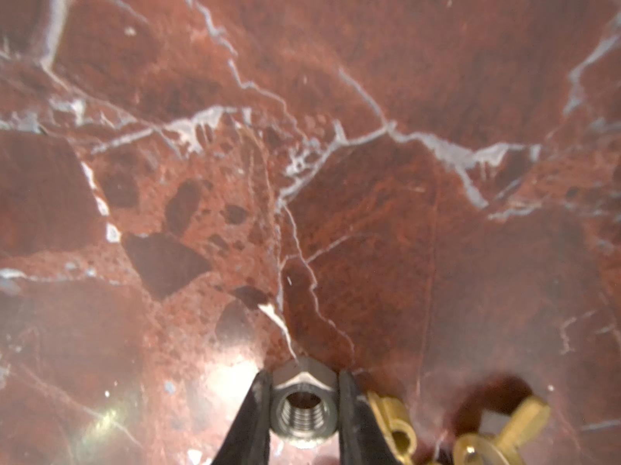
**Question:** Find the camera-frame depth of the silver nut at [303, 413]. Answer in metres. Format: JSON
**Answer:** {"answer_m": 0.095}

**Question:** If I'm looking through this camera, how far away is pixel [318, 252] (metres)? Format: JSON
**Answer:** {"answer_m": 0.090}

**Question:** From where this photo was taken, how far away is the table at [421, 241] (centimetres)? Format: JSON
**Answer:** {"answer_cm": 8.8}

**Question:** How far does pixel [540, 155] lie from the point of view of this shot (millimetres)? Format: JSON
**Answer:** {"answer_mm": 83}

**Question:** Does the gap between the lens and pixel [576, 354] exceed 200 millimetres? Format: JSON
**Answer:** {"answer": false}

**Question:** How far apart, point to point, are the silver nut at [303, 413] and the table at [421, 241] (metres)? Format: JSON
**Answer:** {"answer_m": 0.070}

